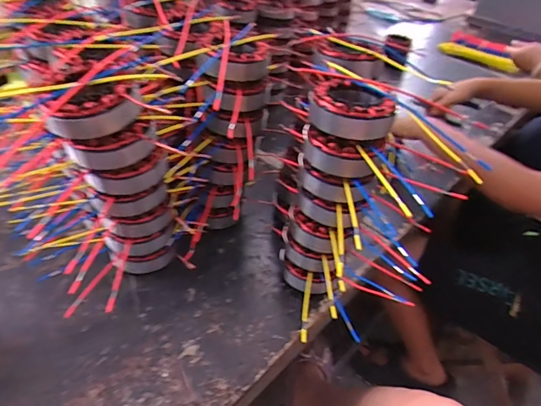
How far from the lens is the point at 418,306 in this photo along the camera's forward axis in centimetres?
84.8

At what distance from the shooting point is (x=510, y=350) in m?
0.755

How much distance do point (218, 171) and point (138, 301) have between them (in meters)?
0.195

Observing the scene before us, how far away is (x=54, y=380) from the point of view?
415 mm

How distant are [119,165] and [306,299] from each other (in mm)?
260

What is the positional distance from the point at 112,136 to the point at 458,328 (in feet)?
2.474

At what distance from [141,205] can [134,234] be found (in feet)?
0.187

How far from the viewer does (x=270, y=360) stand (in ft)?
1.501

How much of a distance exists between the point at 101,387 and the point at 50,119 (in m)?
0.275

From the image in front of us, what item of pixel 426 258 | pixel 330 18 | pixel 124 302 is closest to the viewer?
pixel 124 302

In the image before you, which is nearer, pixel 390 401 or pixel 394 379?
pixel 390 401

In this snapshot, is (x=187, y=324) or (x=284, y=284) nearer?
(x=187, y=324)

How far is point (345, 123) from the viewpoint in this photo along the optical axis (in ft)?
1.301

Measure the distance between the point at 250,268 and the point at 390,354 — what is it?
0.637 m

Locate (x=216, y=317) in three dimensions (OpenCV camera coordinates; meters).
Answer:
(-0.067, 0.142, 0.494)

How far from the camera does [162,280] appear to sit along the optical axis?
0.533 metres

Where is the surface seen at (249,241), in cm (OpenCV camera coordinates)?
(-3.2, 5.9, 60.6)

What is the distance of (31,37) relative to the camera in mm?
462

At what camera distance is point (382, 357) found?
37.89 inches

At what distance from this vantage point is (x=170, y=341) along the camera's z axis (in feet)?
1.523

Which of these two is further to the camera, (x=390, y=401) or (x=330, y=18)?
(x=330, y=18)

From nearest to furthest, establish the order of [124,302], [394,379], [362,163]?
1. [362,163]
2. [124,302]
3. [394,379]

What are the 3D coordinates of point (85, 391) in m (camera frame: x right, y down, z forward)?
(-0.191, 0.194, 0.412)
